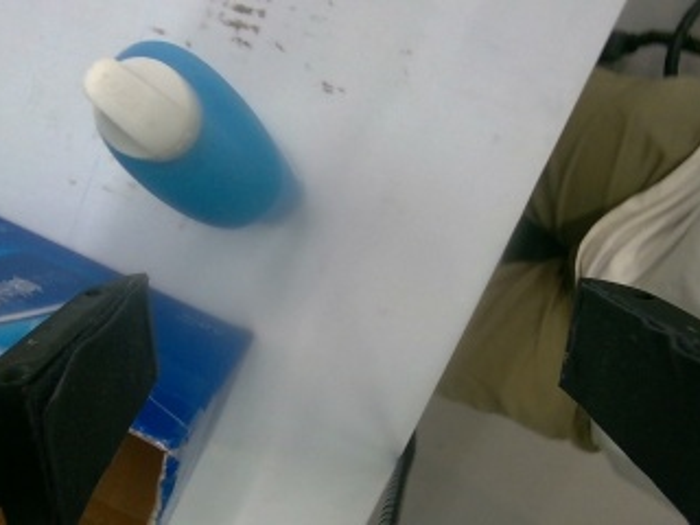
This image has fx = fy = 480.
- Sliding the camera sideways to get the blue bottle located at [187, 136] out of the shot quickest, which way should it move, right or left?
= right
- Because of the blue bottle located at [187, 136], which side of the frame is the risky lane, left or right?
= left
